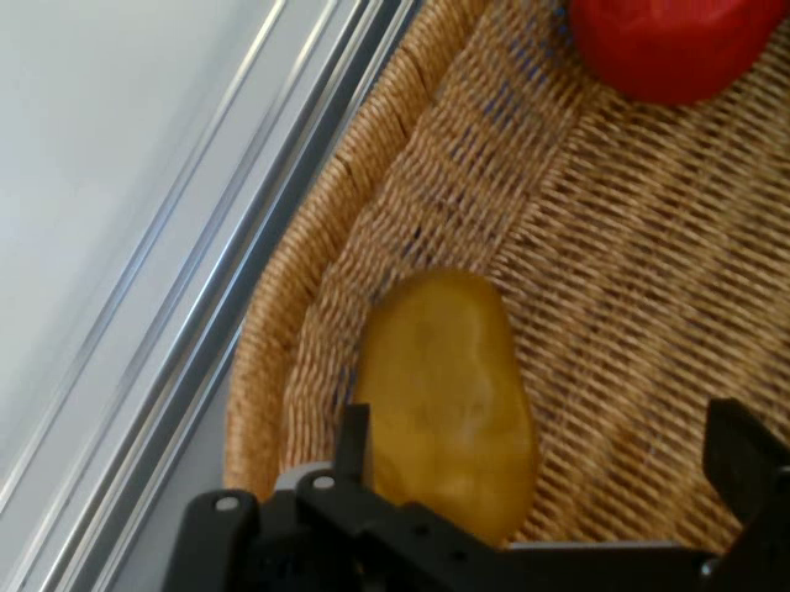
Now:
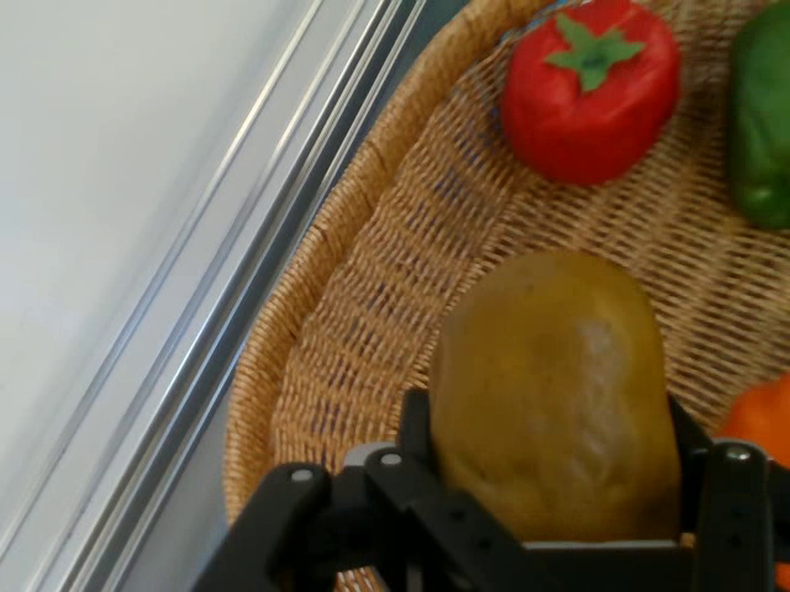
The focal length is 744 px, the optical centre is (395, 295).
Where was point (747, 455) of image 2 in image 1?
out of view
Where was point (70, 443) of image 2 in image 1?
[66, 400]
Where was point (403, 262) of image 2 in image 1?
[444, 200]
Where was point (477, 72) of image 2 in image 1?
out of view
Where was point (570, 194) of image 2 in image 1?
[652, 117]
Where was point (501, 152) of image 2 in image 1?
[567, 64]
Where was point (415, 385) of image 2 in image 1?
hidden
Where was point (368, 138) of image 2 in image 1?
[403, 43]
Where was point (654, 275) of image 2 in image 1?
[758, 221]
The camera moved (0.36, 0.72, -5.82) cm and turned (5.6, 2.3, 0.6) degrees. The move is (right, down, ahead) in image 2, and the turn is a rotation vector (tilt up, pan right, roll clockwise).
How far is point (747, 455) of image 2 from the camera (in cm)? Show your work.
Same point in image 1: out of view, so can't triangulate
Depth by eye ≈ 13.0 cm
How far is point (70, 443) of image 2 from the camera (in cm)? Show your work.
Same point in image 1: (66, 400)
Lens distortion: small
Without the rotation = (66, 400) rotated by (-5.6, -2.3, -0.6) degrees = (24, 482)
Shift in x = 24 − 70 = -46 px
Pixels from centre = 24 − 395 = -371 px
Depth = (focal length × move right − pixels from centre × move ahead) / shift = (744 × 0.36 − (-371) × (-5.82)) / (-46) = (267.84 − 2159.22) / (-46) = -1891.38 / (-46) = 41.1 cm
